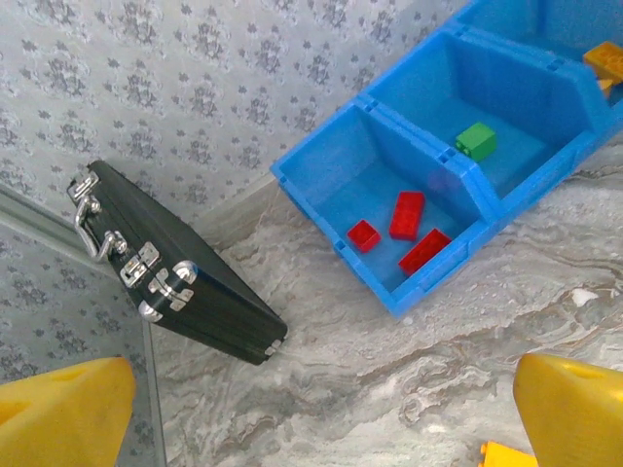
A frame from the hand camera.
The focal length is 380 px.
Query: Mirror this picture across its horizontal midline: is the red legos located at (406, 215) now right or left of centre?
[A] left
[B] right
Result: B
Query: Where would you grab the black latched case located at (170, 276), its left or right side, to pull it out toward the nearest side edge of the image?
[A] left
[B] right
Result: A
